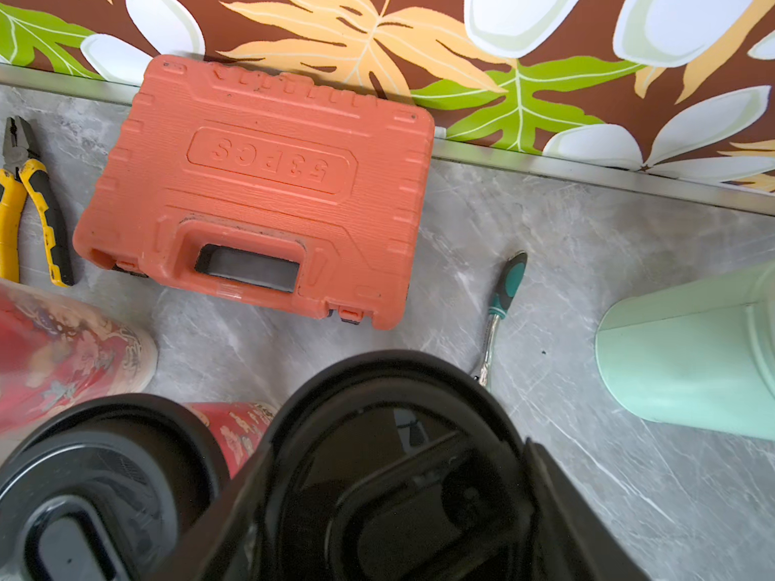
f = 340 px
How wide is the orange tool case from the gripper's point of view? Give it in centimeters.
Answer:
around 26.1 centimetres
